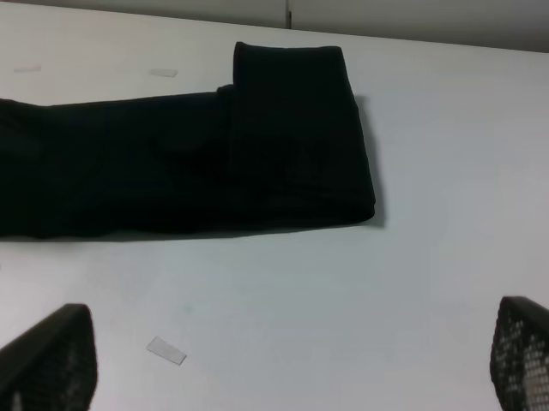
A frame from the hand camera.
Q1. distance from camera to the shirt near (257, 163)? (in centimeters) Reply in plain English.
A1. I'd say 46.9 cm.

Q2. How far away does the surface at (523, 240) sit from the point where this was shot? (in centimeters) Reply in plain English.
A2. It's about 46.1 cm away.

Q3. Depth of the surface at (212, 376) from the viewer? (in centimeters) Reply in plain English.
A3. Its depth is about 38.3 cm.

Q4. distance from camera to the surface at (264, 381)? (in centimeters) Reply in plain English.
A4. Its depth is about 38.0 cm.

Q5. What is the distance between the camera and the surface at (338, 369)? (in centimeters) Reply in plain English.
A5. The surface at (338, 369) sits about 38.6 cm away.

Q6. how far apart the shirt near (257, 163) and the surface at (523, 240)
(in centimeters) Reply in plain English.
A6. I get 24.3 cm.

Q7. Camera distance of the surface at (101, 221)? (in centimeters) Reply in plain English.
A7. 46.1 cm from the camera.

